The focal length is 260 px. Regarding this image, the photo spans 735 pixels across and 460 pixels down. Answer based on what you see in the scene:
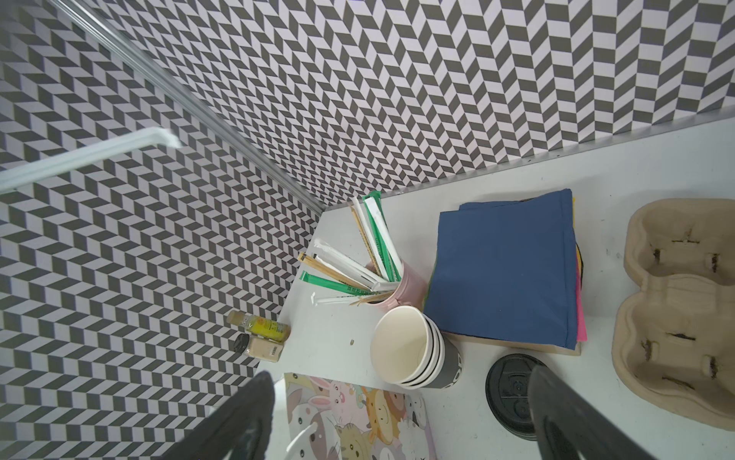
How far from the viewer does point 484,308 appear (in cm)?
35.8

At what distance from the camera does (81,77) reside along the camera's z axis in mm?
506

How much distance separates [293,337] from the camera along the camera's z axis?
0.631 m

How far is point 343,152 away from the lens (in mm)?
647

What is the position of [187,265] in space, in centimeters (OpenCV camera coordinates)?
(-47.4, 7.2, 64.6)

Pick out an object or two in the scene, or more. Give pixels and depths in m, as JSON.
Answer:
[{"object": "loose lids", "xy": [513, 394], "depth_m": 0.307}]

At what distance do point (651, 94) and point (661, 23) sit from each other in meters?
0.095

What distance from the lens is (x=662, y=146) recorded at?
38.7cm

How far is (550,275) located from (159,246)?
0.778m

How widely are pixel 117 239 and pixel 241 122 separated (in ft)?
1.212

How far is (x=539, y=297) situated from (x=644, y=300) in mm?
93

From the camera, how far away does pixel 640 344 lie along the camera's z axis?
258mm

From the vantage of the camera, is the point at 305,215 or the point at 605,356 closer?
the point at 605,356

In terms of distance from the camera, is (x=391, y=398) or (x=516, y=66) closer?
(x=391, y=398)

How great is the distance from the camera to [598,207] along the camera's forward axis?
1.290ft

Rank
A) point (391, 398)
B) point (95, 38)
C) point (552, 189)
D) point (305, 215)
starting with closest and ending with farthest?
point (391, 398), point (552, 189), point (95, 38), point (305, 215)

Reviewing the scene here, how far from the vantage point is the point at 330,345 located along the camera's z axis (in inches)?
21.63

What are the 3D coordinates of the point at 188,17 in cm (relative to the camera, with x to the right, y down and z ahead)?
(-34.5, -37.2, 47.2)
